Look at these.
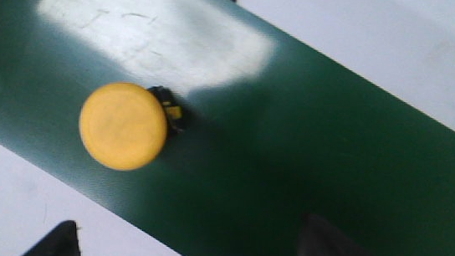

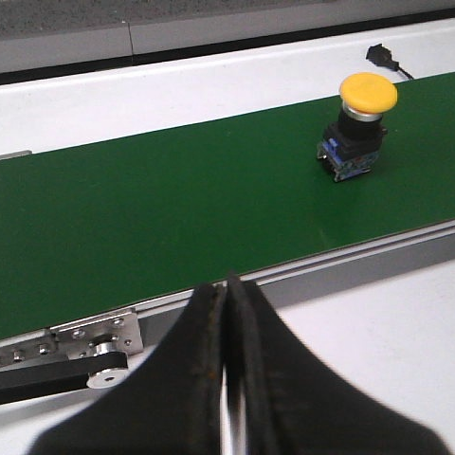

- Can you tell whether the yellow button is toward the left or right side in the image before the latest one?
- Left
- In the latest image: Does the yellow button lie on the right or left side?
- Right
